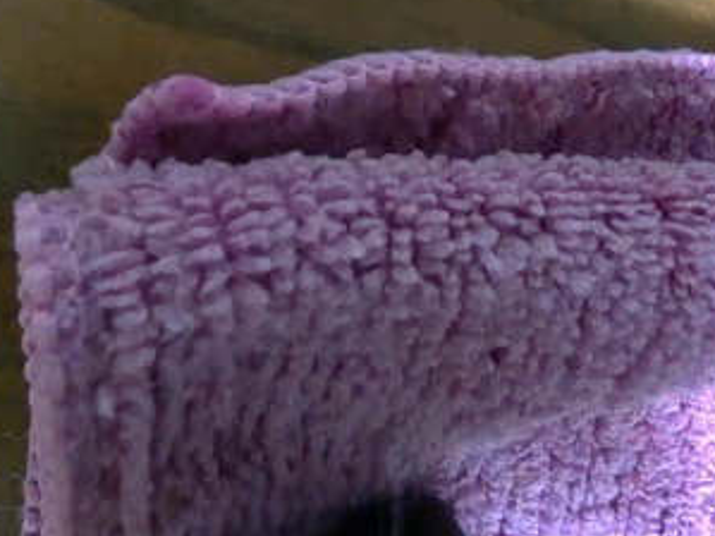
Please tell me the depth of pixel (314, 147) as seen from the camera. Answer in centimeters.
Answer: 8.7
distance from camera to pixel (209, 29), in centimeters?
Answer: 8.6
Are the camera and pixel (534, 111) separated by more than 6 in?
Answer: Nope
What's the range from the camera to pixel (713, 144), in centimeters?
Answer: 10.7
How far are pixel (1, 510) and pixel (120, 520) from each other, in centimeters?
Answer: 1.9
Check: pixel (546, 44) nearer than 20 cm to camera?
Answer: Yep
